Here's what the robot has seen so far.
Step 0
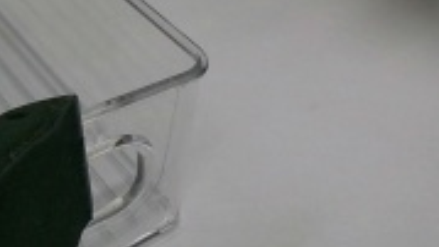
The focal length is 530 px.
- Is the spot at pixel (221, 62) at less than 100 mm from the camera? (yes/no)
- No
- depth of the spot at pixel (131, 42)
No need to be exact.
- 194 mm
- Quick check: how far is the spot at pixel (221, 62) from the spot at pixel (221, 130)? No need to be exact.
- 52 mm
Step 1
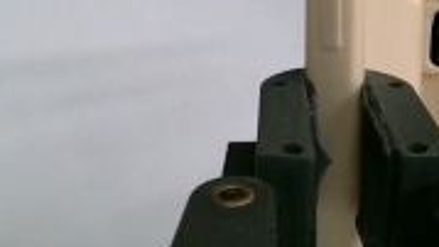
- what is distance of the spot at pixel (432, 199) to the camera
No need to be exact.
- 78 mm
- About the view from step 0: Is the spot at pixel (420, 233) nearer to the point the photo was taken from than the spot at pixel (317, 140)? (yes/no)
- Yes
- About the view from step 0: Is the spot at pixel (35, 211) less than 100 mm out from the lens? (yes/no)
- Yes
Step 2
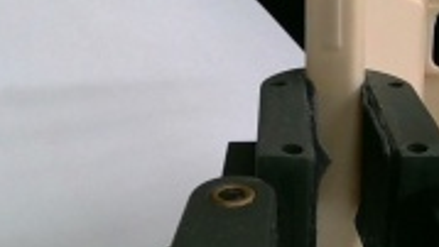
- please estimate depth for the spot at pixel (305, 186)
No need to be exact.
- 81 mm
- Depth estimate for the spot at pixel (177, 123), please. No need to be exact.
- 379 mm
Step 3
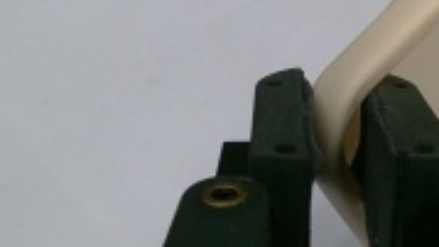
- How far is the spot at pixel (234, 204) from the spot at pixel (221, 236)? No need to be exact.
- 7 mm
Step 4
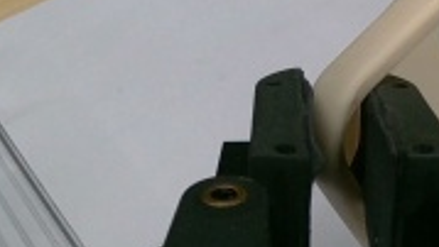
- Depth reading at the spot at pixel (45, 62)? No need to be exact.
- 368 mm
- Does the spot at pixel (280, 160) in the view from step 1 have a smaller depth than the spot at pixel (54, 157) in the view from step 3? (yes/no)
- Yes
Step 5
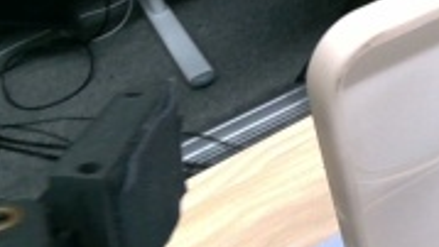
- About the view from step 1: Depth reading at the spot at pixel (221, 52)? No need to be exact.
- 444 mm
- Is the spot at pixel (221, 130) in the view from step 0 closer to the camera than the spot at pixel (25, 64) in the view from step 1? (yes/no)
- Yes
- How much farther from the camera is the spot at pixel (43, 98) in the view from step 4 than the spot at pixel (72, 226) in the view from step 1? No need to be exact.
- 70 mm
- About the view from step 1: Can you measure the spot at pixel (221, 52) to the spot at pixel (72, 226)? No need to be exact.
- 212 mm
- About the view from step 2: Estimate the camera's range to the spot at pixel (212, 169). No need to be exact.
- 365 mm
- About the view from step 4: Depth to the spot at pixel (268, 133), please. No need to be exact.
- 90 mm
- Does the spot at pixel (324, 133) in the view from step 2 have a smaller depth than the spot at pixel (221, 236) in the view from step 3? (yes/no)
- No
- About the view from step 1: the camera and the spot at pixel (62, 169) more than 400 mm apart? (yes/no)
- No
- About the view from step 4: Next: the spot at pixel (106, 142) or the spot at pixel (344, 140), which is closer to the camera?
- The spot at pixel (344, 140)
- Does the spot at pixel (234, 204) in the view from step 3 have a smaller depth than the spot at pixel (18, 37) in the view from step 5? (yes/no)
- Yes
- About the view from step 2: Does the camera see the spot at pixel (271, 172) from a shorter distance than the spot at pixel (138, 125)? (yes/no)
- Yes
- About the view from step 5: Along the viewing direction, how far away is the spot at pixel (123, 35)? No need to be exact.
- 1594 mm
